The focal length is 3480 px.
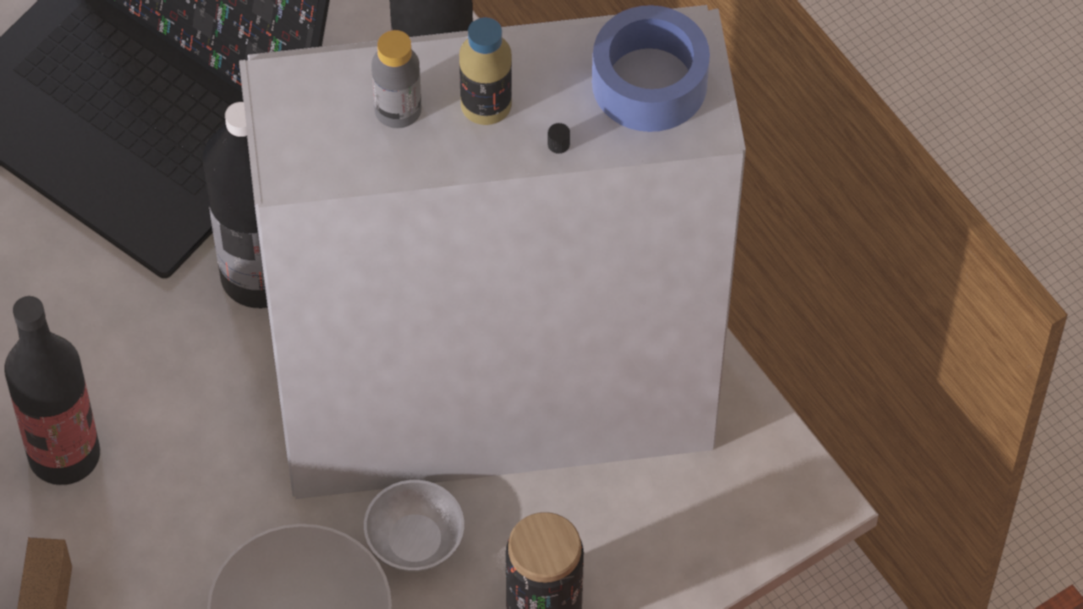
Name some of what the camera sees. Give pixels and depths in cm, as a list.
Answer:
- laptop (134, 107): 381.7 cm

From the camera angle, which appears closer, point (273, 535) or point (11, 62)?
point (273, 535)

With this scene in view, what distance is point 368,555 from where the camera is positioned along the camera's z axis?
3.501 m

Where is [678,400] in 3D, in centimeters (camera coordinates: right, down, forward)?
(13.8, 9.7, 351.8)

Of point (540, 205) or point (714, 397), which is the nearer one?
point (540, 205)

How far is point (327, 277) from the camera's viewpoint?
3213mm

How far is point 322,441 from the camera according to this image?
349.3 centimetres

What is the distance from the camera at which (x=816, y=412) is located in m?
4.140

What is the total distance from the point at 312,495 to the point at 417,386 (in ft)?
0.776

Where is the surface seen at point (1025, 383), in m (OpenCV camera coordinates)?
(0.495, 0.081, 3.562)

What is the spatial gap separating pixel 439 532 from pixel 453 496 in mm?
46

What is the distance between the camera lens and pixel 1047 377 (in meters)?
3.545

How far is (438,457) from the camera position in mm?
3555

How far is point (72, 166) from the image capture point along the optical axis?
12.403ft

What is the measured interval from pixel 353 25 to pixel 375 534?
0.640 meters

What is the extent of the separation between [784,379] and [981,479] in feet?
1.436

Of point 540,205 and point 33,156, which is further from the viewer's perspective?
point 33,156

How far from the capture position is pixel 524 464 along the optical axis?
3.596 meters
